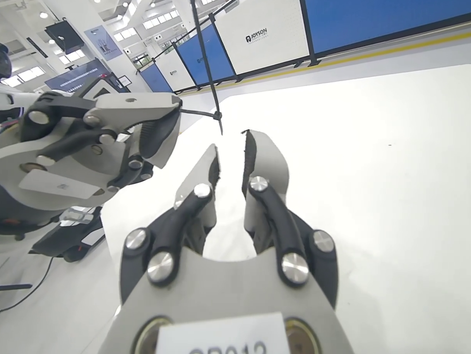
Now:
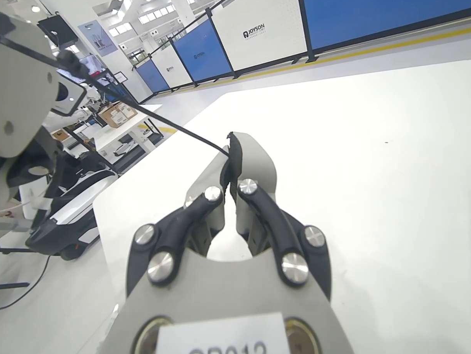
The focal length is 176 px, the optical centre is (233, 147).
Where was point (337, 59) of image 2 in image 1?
[339, 62]
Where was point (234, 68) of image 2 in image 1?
[236, 72]
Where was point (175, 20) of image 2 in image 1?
[178, 25]
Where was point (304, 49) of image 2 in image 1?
[307, 53]
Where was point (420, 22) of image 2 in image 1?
[423, 26]
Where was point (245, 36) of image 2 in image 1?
[248, 40]
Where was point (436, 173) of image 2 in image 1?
[438, 175]
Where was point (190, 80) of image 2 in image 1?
[193, 83]
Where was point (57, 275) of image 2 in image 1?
[60, 277]
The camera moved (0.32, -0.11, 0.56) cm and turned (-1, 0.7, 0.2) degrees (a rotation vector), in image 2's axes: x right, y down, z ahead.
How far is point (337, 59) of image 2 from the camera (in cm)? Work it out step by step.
In image 1: (339, 62)
Lens distortion: small
With the camera's turn undone = (339, 62) rotated by (1, -0.7, -0.2) degrees = (337, 58)
Parallax in y = 58 − 59 = -1 px, too small to triangulate
Estimated depth ≈ 183.1 cm
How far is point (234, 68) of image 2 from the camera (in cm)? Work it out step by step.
In image 1: (236, 72)
Lens distortion: small
With the camera's turn undone = (236, 72) rotated by (1, -0.7, -0.2) degrees = (234, 68)
Parallax in x = 234 − 234 = 0 px, too small to triangulate
Estimated depth ≈ 306.1 cm
